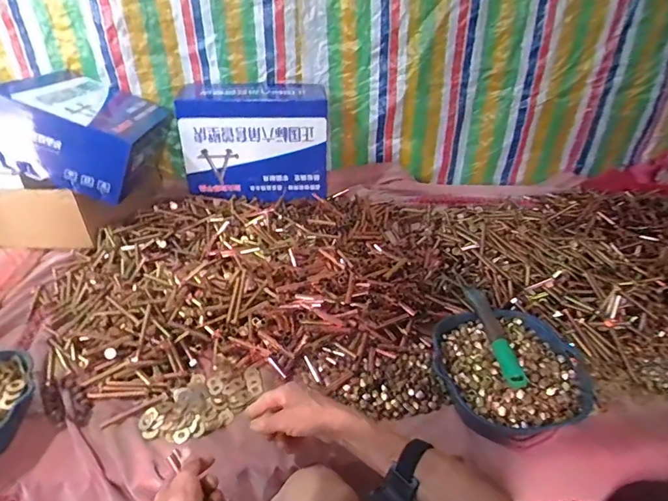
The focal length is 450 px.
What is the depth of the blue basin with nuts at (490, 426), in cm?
74.8
